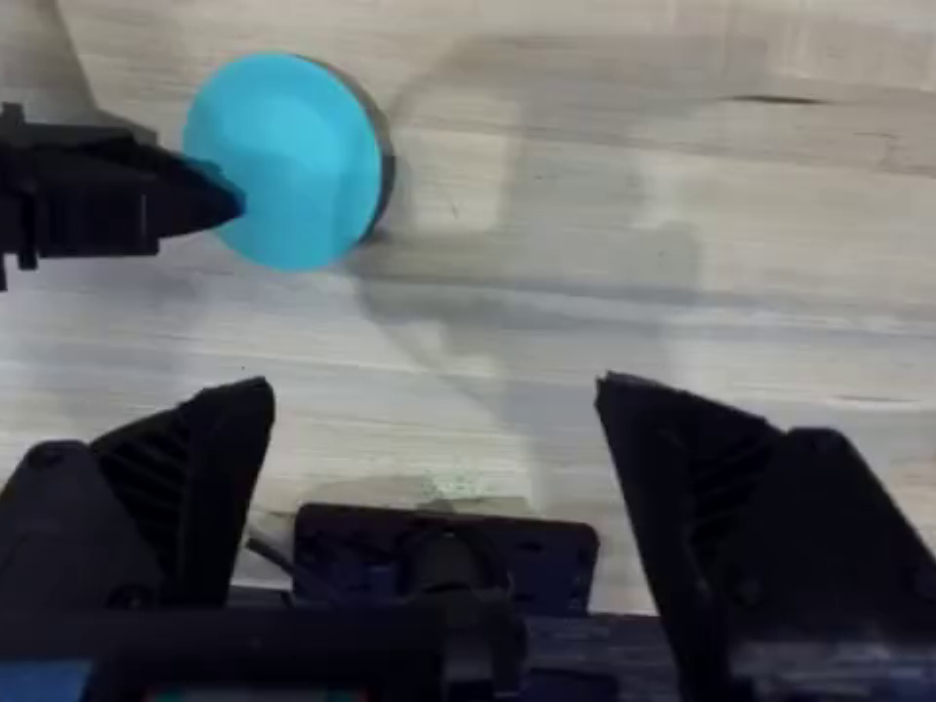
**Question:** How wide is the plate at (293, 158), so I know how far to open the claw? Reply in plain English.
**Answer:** It's about 9.1 cm across.

